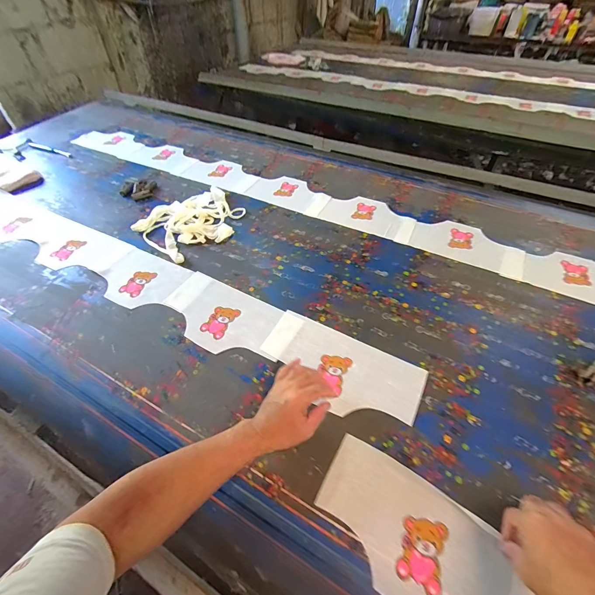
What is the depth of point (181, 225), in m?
0.932
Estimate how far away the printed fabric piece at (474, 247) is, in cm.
87.3
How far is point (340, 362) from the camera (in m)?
0.635
